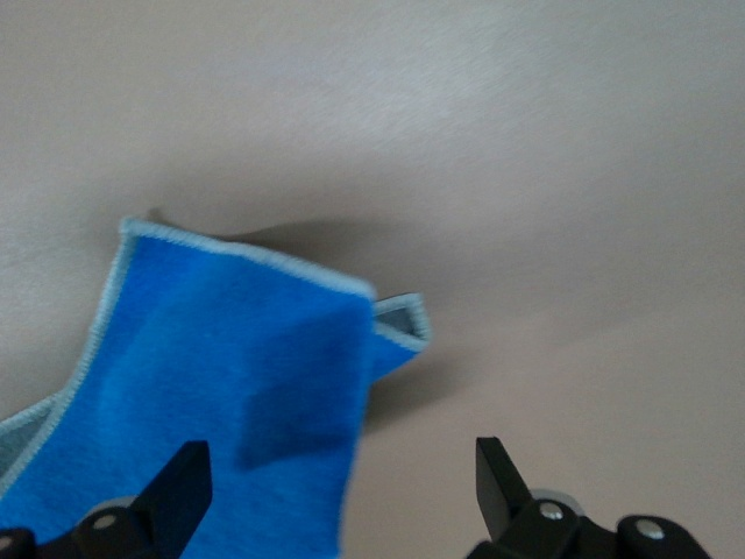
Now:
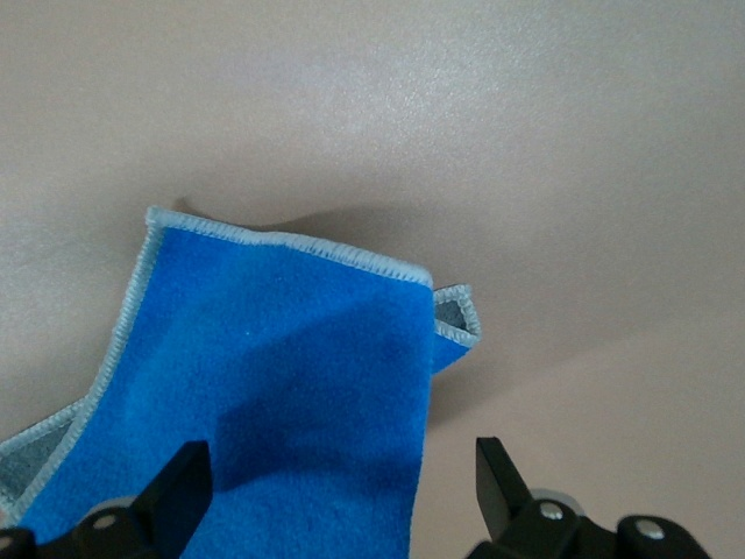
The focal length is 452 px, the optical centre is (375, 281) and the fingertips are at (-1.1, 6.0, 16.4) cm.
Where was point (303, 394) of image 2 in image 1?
[254, 392]
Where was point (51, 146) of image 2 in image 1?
[34, 157]
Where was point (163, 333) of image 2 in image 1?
[135, 332]
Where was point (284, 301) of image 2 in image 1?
[241, 306]
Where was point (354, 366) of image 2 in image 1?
[299, 367]
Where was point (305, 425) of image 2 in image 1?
[255, 419]
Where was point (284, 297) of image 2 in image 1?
[241, 303]
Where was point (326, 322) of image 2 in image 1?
[277, 327]
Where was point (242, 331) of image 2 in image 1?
[204, 333]
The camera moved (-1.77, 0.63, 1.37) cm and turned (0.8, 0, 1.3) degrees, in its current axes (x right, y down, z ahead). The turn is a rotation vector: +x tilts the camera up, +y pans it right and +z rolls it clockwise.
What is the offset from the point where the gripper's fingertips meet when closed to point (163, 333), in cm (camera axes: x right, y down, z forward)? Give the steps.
In image 1: (135, 332)
Lens distortion: small
Without the rotation = (135, 332) rotated by (-0.8, 0, -1.3) degrees = (136, 344)
Shift in x = 136 - 163 = -27 px
Pixels from centre = 136 - 375 = -239 px
Depth = (focal length * move right - pixels from centre * move ahead) / shift = (452 * (-1.77) - (-239) * 1.37) / (-27) = (-800.04 - (-327.43)) / (-27) = -472.61 / (-27) = 17.5 cm
Right of the camera = (x - centre x) * depth / focal length = (163 - 375) * 17.5 / 452 = -8.2 cm
Down from the camera = (y - centre y) * depth / focal length = (333 - 281) * 17.5 / 452 = 2.0 cm
Offset = (right, down, depth) - fingertips = (-8.2, 2.0, 17.5) - (-1.1, 6.0, 16.4) = (-7.1, -4.0, 1.1) cm
Is that point where the fingertips would close? no
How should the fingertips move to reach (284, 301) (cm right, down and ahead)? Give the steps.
In image 1: (241, 306)
Lens distortion: small
Without the rotation = (241, 306) rotated by (-0.8, 0, -1.3) degrees = (242, 315)
Shift in x = 242 - 284 = -42 px
Pixels from centre = 242 - 375 = -133 px
Depth = (focal length * move right - pixels from centre * move ahead) / shift = (452 * (-1.77) - (-133) * 1.37) / (-42) = (-800.04 - (-182.21)) / (-42) = -617.83 / (-42) = 14.7 cm
Right of the camera = (x - centre x) * depth / focal length = (284 - 375) * 14.7 / 452 = -3.0 cm
Down from the camera = (y - centre y) * depth / focal length = (301 - 281) * 14.7 / 452 = 0.7 cm
Offset = (right, down, depth) - fingertips = (-3.0, 0.7, 14.7) - (-1.1, 6.0, 16.4) = (-1.9, -5.3, -1.7) cm
Is that point where the fingertips would close? no
